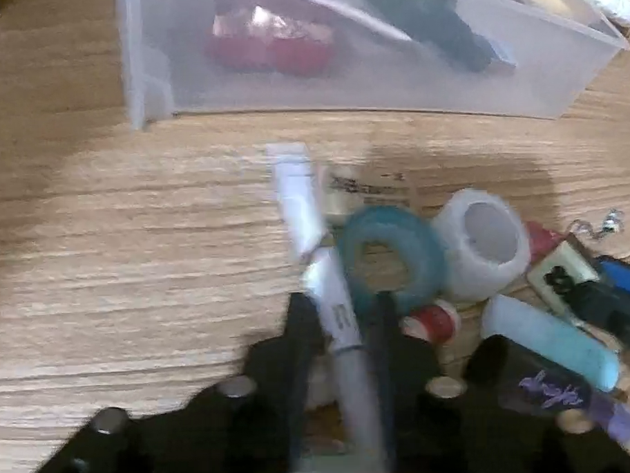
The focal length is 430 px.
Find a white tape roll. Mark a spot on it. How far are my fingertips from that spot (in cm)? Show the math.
Where the fingertips would meet: pixel (341, 309), depth ≈ 13.1 cm
White tape roll: pixel (483, 234), depth ≈ 15.7 cm
Forward = object depth - fingertip depth = 15.7 - 13.1 = 2.6 cm
Right of the fingertips ≈ 5.4 cm
Down from the fingertips ≈ -2.1 cm
Total distance = √(forward² + right² + down²) = √(2.6² + 5.4² + (-2.1)²) = 6.4 cm
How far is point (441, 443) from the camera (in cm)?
6.8
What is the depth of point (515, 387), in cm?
11.6
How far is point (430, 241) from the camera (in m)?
0.15
